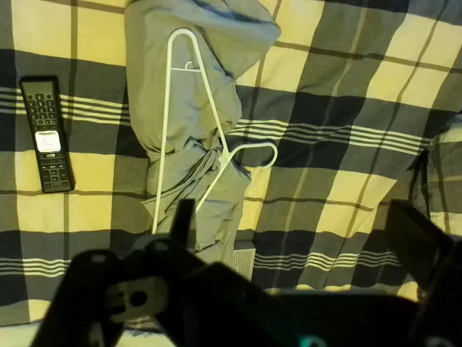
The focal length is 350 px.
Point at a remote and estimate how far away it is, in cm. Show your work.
Location: (38, 87)
Opposite edges: (37, 77), (56, 191)
Apparent size = sqrt((56 - 37)^2 + (191 - 77)^2) = 116 px
Actual size ≈ 19.0 cm
Depth = focal length * actual size / apparent size = 350 * 19.0 / 116 = 57.3 cm
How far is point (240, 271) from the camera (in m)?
0.787
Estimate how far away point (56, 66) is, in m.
0.529
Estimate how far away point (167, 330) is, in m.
0.110
